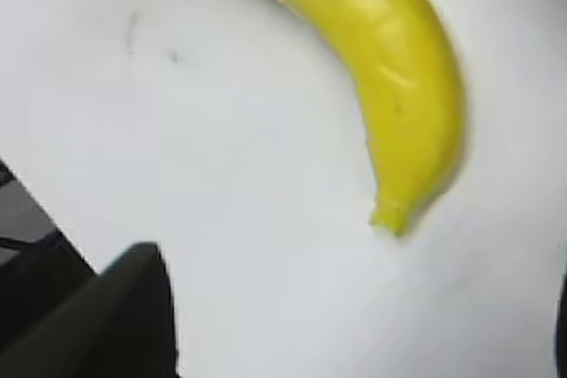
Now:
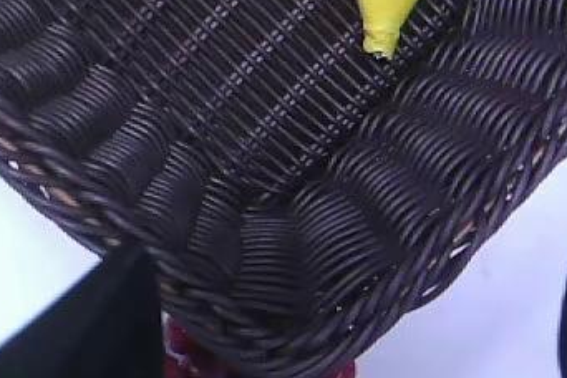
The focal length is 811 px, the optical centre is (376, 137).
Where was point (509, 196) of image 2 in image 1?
out of view
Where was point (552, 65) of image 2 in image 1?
out of view
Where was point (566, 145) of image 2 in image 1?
out of view
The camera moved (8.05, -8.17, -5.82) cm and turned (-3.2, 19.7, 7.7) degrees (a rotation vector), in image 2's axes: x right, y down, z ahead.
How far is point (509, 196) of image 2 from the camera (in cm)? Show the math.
Same point in image 1: out of view, so can't triangulate
Depth: about 23.7 cm
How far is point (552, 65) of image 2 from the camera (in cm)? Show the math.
Same point in image 1: out of view, so can't triangulate
Depth: about 25.5 cm
